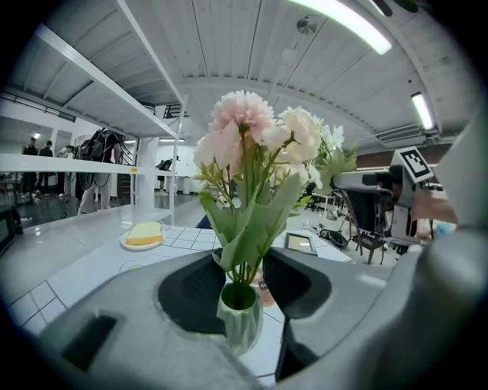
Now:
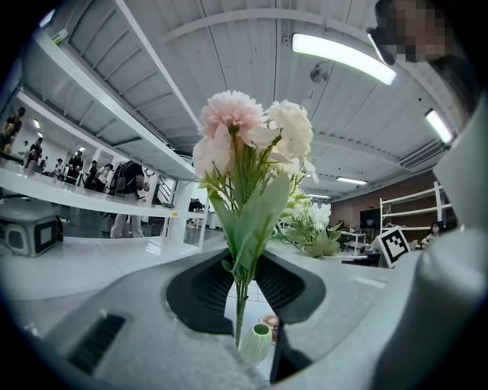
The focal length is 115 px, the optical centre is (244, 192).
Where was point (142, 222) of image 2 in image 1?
[111, 198]
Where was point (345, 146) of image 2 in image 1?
[324, 108]
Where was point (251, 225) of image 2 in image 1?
moved
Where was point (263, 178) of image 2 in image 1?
moved
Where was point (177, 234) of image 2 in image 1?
[146, 199]
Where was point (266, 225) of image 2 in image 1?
moved
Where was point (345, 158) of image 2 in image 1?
[323, 121]
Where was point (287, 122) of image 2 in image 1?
moved
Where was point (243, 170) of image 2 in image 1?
moved
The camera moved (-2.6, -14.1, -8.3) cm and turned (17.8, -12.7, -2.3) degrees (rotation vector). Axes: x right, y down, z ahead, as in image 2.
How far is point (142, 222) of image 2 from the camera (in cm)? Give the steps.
Match in image 1: (111, 198)
Lens distortion: too large to triangulate
Depth by eye ≈ 270.5 cm
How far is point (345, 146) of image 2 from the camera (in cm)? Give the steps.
Match in image 1: (324, 108)
Lens distortion: too large to triangulate
Depth by eye ≈ 191.5 cm
